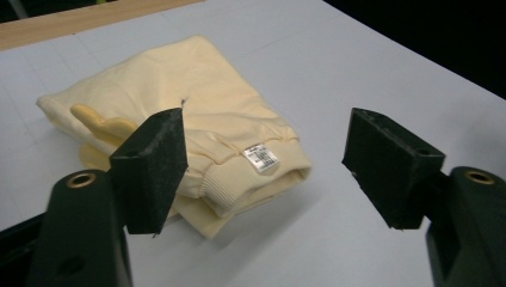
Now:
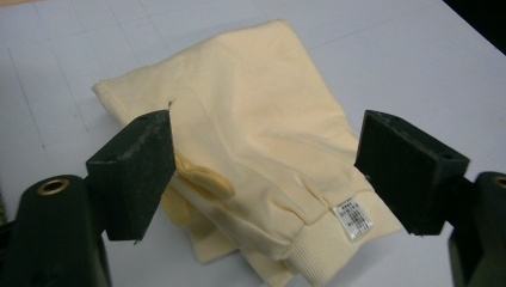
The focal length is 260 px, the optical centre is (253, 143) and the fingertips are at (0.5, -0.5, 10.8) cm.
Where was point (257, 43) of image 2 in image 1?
[177, 52]
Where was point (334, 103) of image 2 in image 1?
[249, 88]
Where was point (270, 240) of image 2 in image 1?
[186, 176]
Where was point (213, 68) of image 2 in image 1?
[139, 72]
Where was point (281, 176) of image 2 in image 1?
[197, 135]
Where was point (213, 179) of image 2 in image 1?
[123, 123]
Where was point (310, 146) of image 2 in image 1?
[226, 116]
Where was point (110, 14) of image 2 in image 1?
[57, 55]
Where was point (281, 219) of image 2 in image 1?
[193, 160]
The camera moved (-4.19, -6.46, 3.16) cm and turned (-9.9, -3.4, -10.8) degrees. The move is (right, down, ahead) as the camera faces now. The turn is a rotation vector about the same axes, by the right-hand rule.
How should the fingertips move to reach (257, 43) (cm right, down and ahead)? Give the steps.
Match in image 1: (177, 52)
Lens distortion: small
Corrected for the turn = (177, 52) rotated by (9.9, 3.4, 10.8) degrees = (212, -13)
Shift in y = -13 - 43 = -56 px
Pixels from centre = -13 - 143 = -156 px
Depth = (focal length × move down - pixels from centre × move ahead) / shift = (260 × (-6.46) - (-156) × 3.16) / (-56) = (-1679.6 - (-492.96)) / (-56) = -1186.64 / (-56) = 21.2 cm
Right of the camera = (x - centre x) × depth / focal length = (257 - 253) × 21.2 / 260 = 0.3 cm
Down from the camera = (y - centre y) × depth / focal length = (43 - 143) × 21.2 / 260 = -8.2 cm
From the fingertips = (right, down, depth) - fingertips = (0.3, -8.2, 21.2) - (0.5, -0.5, 10.8) = (-0.2, -7.7, 10.4) cm
Between the fingers? no
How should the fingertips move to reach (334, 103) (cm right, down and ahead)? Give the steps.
Match in image 1: (249, 88)
Lens distortion: small
Corrected for the turn = (249, 88) rotated by (9.9, 3.4, 10.8) degrees = (280, 41)
Shift in y = 41 - 103 = -62 px
Pixels from centre = 41 - 143 = -102 px
Depth = (focal length × move down - pixels from centre × move ahead) / shift = (260 × (-6.46) - (-102) × 3.16) / (-62) = (-1679.6 - (-322.32)) / (-62) = -1357.28 / (-62) = 21.9 cm
Right of the camera = (x - centre x) × depth / focal length = (334 - 253) × 21.9 / 260 = 6.8 cm
Down from the camera = (y - centre y) × depth / focal length = (103 - 143) × 21.9 / 260 = -3.4 cm
From the fingertips = (right, down, depth) - fingertips = (6.8, -3.4, 21.9) - (0.5, -0.5, 10.8) = (6.3, -2.9, 11.1) cm
Between the fingers? no
